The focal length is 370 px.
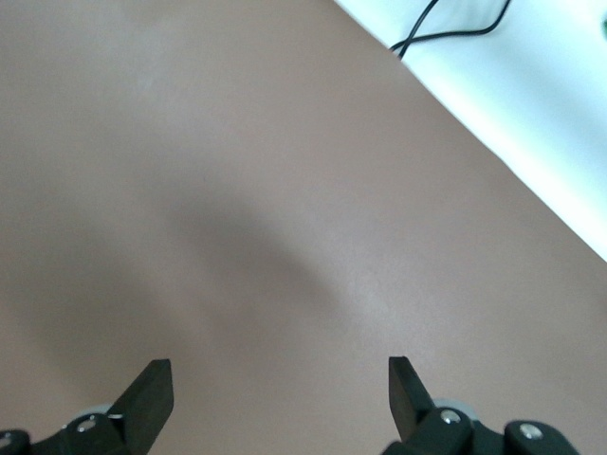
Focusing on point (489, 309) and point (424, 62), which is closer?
point (489, 309)

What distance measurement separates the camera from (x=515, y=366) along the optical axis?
430mm

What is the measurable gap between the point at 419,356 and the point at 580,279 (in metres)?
0.219

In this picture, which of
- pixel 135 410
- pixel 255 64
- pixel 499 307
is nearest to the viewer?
pixel 135 410

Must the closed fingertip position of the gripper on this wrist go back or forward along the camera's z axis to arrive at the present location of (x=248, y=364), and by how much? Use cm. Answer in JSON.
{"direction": "forward", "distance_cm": 27.7}

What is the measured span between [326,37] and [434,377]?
0.452m

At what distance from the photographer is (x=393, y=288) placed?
0.445 metres

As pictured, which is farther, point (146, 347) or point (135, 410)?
point (146, 347)

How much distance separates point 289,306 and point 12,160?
1.351 ft

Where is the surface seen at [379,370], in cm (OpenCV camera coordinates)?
(8.8, 16.8, 43.5)

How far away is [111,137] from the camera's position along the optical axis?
18.81 inches

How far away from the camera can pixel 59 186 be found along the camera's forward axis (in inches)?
18.62

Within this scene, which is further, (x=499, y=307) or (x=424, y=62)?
(x=424, y=62)

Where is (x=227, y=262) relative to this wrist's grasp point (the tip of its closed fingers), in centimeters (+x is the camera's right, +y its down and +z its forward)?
(-8.7, -1.9, 29.1)

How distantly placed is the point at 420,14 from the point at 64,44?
48.8 centimetres

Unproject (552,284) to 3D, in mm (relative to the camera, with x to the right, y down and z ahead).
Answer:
(298, 68, 440)

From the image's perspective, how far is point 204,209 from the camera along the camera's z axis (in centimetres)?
46.3

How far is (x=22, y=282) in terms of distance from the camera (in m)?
0.461

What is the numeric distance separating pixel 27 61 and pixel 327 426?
615 millimetres

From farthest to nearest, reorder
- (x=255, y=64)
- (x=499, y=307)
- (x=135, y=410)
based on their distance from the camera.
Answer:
(x=255, y=64) → (x=499, y=307) → (x=135, y=410)

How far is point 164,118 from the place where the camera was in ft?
1.568

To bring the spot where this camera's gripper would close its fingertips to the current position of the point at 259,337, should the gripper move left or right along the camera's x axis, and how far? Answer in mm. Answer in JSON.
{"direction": "left", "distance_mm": 45}

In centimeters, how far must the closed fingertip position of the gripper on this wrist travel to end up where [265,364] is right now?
29.8

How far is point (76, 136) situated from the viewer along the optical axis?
480 mm

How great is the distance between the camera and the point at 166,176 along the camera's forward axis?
0.469 meters

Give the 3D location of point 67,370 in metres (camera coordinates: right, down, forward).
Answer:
(-0.293, 0.174, 0.447)

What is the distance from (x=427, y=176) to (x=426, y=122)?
0.071 metres
